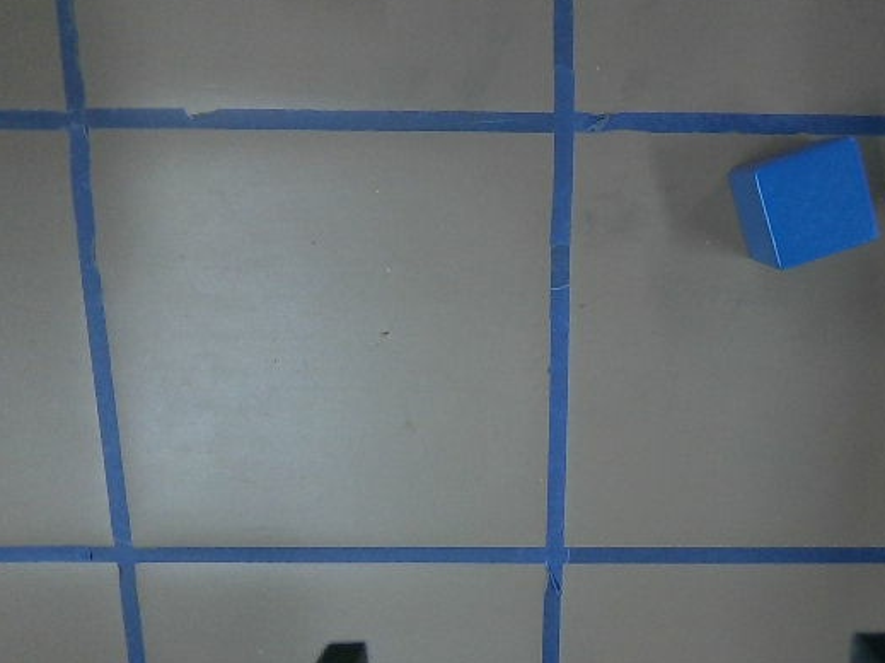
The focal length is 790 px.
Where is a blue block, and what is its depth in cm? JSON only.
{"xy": [805, 208], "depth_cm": 36.5}
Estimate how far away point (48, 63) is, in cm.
39.2
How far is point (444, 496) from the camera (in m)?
0.449
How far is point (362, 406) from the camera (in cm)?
43.6
